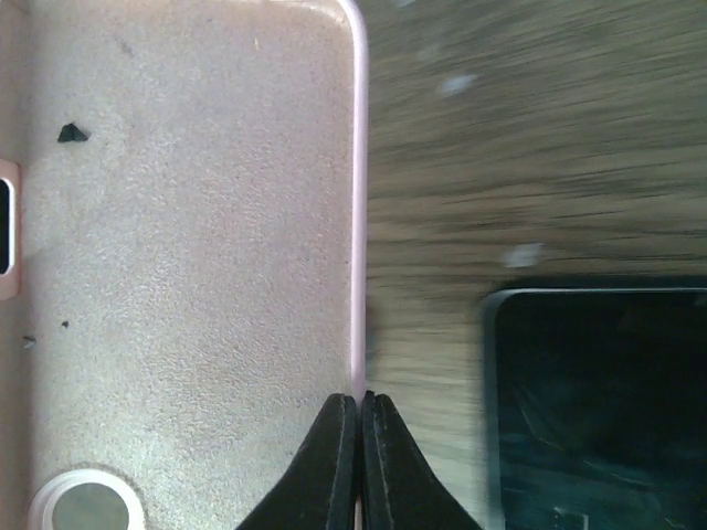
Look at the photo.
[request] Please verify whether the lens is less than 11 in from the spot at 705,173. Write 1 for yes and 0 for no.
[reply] 1
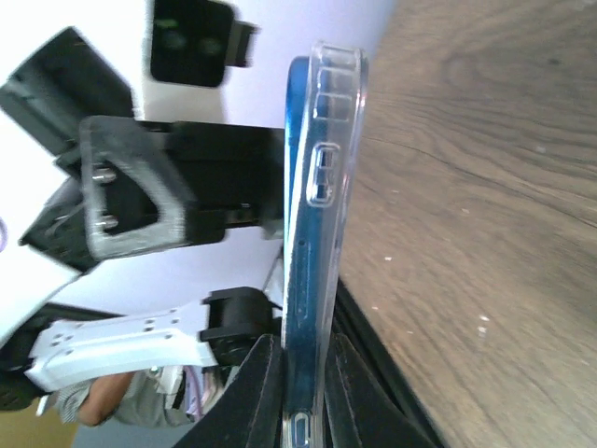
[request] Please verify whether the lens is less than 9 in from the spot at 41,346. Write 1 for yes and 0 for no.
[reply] 0
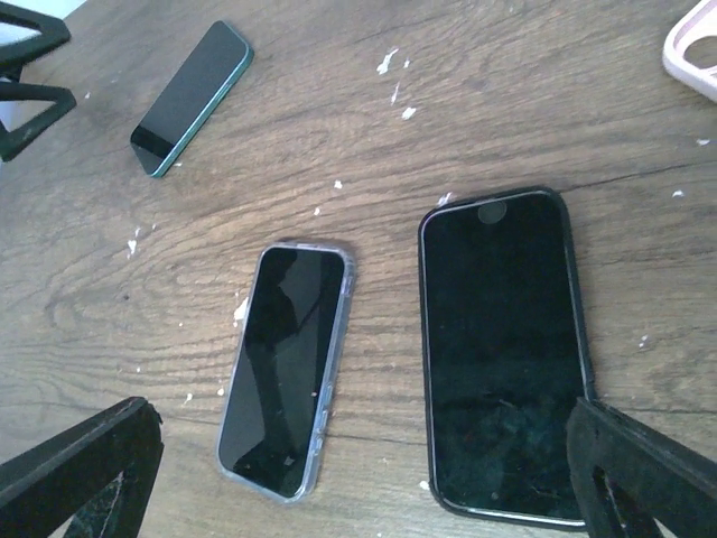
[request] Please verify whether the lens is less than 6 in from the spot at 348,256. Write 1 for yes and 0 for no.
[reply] 0
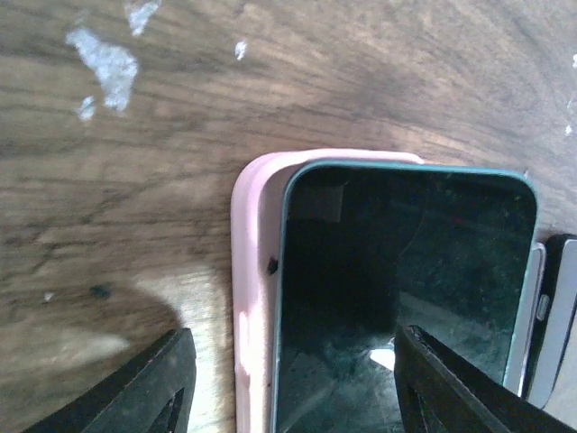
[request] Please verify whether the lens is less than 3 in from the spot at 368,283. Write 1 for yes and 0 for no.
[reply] 0
